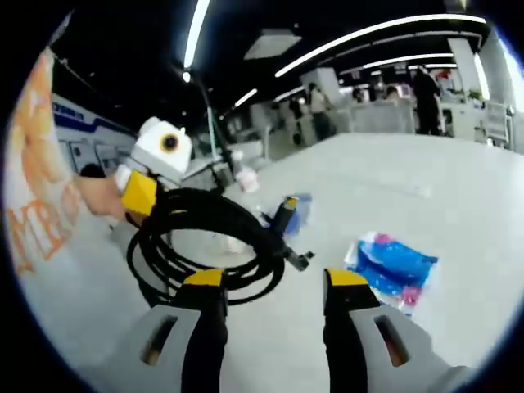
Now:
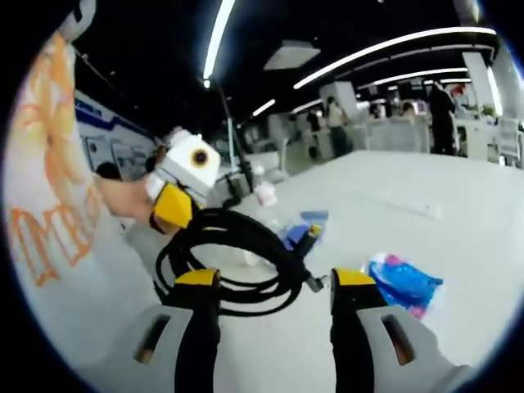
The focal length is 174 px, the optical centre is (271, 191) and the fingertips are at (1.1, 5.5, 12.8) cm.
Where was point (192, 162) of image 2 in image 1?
[162, 148]
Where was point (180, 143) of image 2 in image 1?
[149, 130]
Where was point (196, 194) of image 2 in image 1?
[169, 181]
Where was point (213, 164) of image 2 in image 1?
[184, 149]
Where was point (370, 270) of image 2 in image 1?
[359, 250]
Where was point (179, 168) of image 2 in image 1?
[149, 156]
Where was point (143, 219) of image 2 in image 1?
[119, 214]
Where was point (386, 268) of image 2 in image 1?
[375, 247]
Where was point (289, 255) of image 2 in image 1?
[266, 232]
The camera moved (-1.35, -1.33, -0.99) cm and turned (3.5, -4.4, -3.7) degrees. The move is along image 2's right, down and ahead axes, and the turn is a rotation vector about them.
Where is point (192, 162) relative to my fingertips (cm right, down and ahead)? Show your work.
In image 1: (162, 148)
Lens distortion: too large to triangulate
Depth ≈ 21.0 cm
Right of the camera ≈ -10.4 cm
Down from the camera ≈ -3.8 cm
From the fingertips = (right, down, depth) − fingertips = (-10.4, -3.8, 21.0) − (1.1, 5.5, 12.8) = (-11.5, -9.3, 8.2) cm
Between the fingers? no
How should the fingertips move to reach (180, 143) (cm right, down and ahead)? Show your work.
In image 1: (149, 130)
Lens distortion: too large to triangulate
Depth ≈ 20.5 cm
Right of the camera ≈ -12.3 cm
Down from the camera ≈ -6.4 cm
From the fingertips = (right, down, depth) − fingertips = (-12.3, -6.4, 20.5) − (1.1, 5.5, 12.8) = (-13.4, -11.9, 7.7) cm
Between the fingers? no
